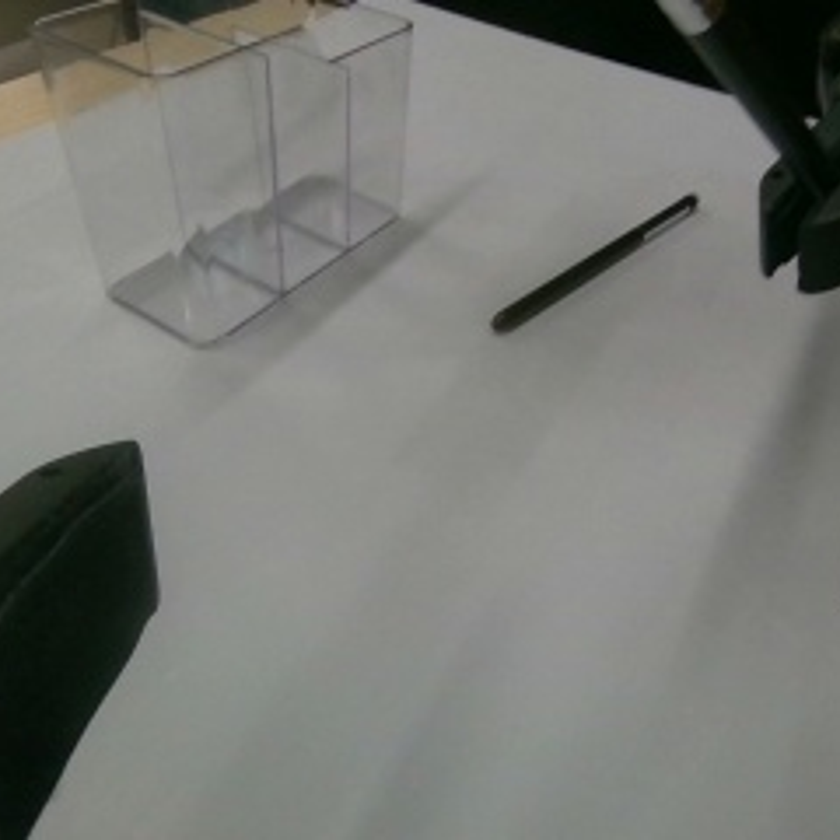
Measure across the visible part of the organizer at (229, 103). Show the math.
Physical size ~ 13.4 cm
Edges: (71, 173), (400, 173)
Apparent size = 400 - 71 = 329 px
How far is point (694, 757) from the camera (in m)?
0.19
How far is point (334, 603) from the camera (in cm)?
21.3
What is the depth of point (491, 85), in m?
0.47
